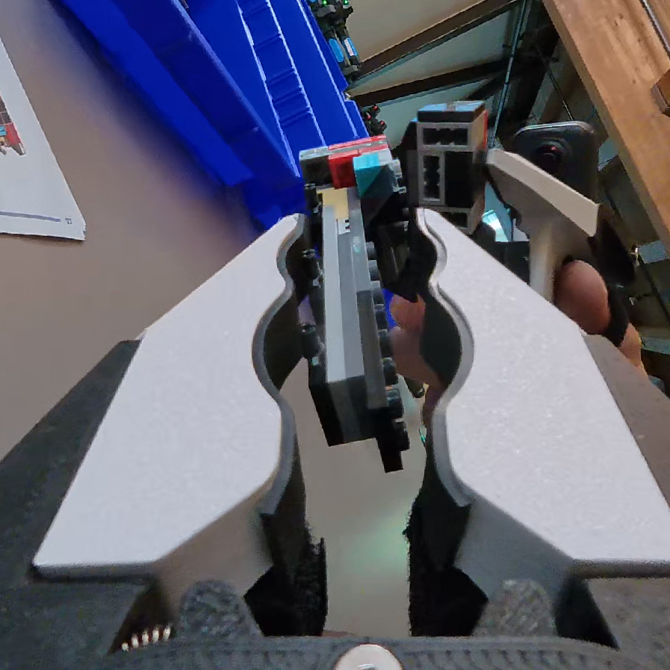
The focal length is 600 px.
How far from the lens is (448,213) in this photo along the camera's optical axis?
176 mm

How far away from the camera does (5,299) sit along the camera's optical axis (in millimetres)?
182

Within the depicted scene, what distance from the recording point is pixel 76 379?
198 millimetres

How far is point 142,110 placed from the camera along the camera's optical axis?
345mm

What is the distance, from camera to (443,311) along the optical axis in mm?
101

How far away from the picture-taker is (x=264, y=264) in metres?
0.111

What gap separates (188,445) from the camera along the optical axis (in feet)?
0.260

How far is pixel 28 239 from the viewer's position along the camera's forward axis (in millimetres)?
202

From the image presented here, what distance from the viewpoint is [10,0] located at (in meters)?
0.252

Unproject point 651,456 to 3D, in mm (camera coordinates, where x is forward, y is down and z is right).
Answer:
(74, 14, 40)
